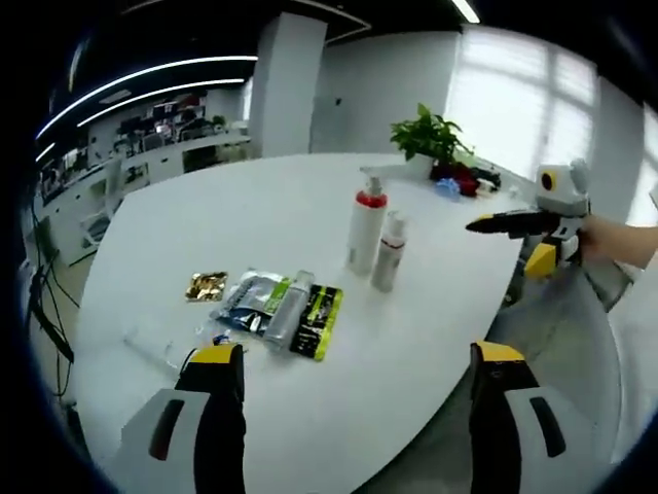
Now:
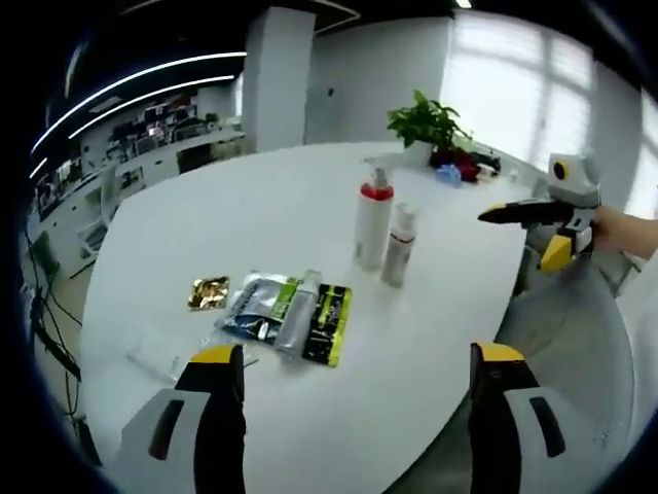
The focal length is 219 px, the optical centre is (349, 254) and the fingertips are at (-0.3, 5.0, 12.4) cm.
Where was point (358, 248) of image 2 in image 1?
[351, 254]
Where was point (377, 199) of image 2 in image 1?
[372, 206]
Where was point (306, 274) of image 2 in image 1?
[299, 274]
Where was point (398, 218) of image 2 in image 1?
[389, 225]
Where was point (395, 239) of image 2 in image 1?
[386, 245]
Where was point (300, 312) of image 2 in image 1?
[291, 308]
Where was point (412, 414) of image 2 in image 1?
[394, 413]
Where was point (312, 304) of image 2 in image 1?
[303, 302]
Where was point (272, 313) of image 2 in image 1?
[265, 308]
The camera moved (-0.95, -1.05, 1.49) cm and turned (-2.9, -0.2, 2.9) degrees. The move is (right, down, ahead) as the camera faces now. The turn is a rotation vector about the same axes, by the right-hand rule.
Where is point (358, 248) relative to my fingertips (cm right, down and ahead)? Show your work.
Match in image 1: (351, 254)
Lens distortion: small
With the camera's turn undone = (351, 254) rotated by (2.9, 0.2, -2.9) degrees = (351, 243)
Disparity in x = 351 - 358 = -7 px, too small to triangulate
Depth by eye ≈ 33.1 cm
Right of the camera = (x - centre x) * depth / focal length = (358 - 349) * 33.1 / 219 = 1.4 cm
Down from the camera = (y - centre y) * depth / focal length = (248 - 254) * 33.1 / 219 = -0.9 cm
Offset = (right, down, depth) - fingertips = (1.4, -0.9, 33.1) - (-0.3, 5.0, 12.4) = (1.7, -5.9, 20.7) cm
Would the fingertips close on that exact spot? no
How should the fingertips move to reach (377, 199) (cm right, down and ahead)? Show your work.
Match in image 1: (372, 206)
Lens distortion: small
With the camera's turn undone = (372, 206) rotated by (2.9, 0.2, -2.9) degrees = (370, 193)
Disparity in x = 370 - 377 = -7 px, too small to triangulate
Depth by eye ≈ 27.3 cm
Right of the camera ≈ 3.6 cm
Down from the camera ≈ -7.0 cm
Offset = (right, down, depth) - fingertips = (3.6, -7.0, 27.3) - (-0.3, 5.0, 12.4) = (3.9, -12.0, 14.9) cm
Would the fingertips close on that exact spot? no
